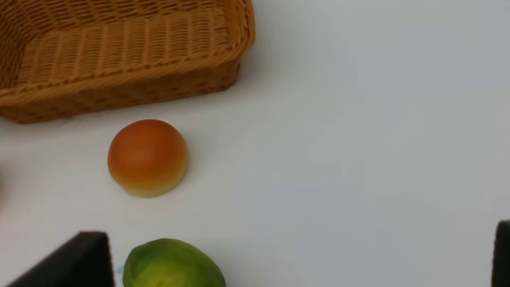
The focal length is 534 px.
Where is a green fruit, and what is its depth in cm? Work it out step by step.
Location: (175, 285)
Opposite edges: (122, 282), (225, 282)
Apparent size = 225 - 122 = 103 px
Actual size ~ 6.8 cm
Distance from the camera = focal length * actual size / apparent size = 534 * 6.8 / 103 = 35.3 cm
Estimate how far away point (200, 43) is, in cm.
60.4
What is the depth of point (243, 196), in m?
0.455
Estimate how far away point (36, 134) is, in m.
0.540
